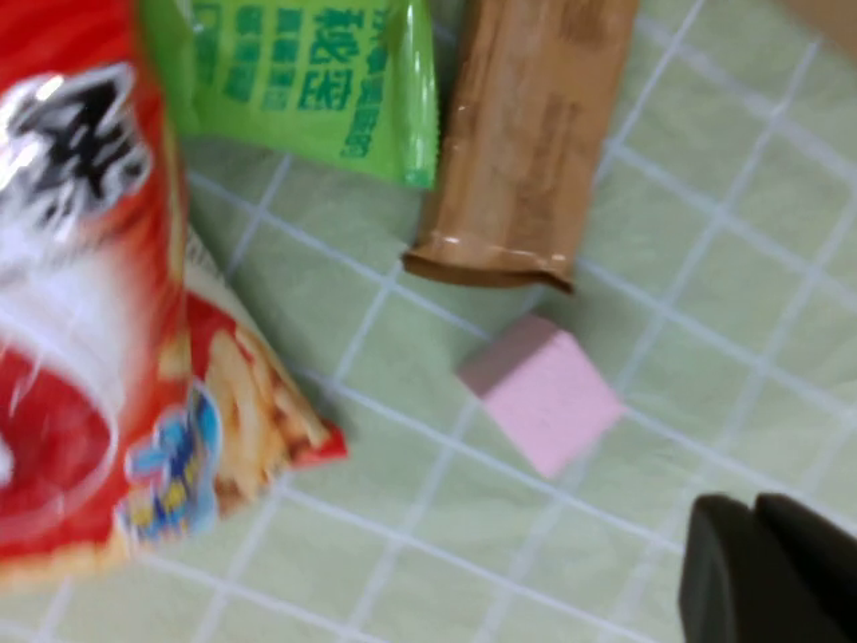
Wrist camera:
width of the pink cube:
1.9 inches
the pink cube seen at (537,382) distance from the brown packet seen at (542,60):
4.2 inches
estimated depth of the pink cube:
10.4 inches
